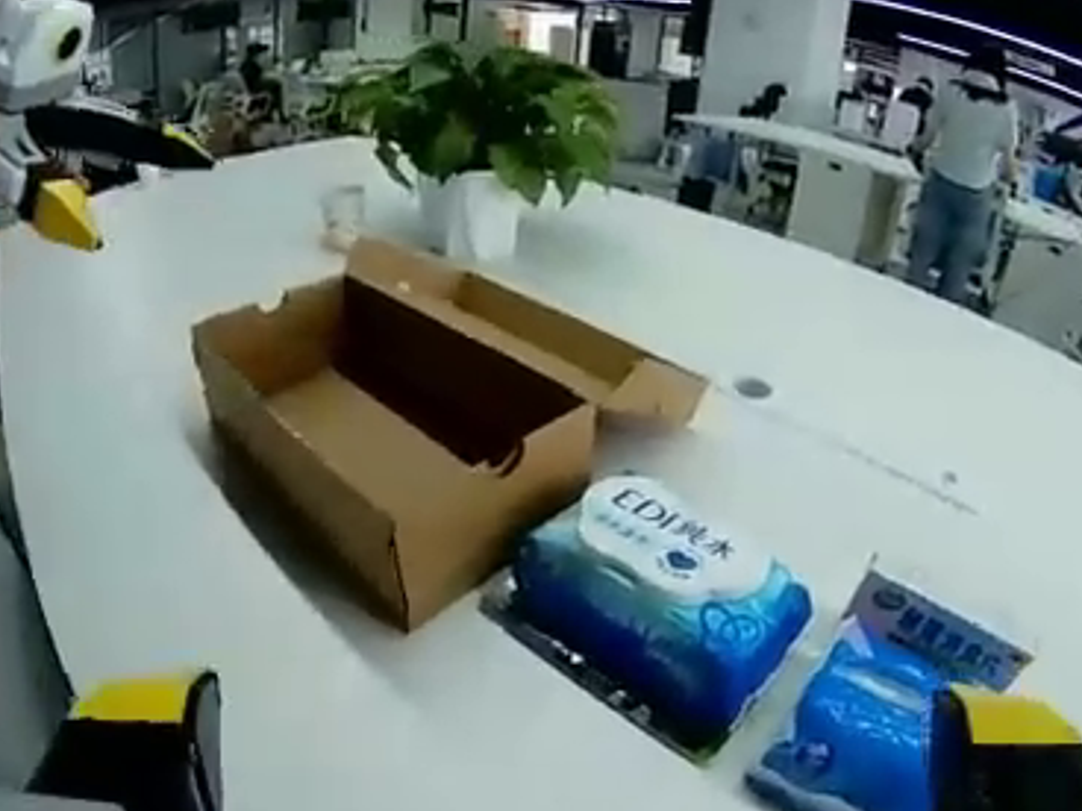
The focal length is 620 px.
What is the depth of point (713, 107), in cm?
508.0
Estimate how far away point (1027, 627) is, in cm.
34.0
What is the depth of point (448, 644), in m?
0.319
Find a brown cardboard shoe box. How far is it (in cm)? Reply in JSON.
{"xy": [416, 401], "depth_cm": 49.5}
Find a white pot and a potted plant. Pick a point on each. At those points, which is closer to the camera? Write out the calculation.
White pot: pixel (468, 213), depth ≈ 79.0 cm
Potted plant: pixel (501, 124), depth ≈ 71.7 cm
Comparison: 71.7 < 79.0
Closer: potted plant
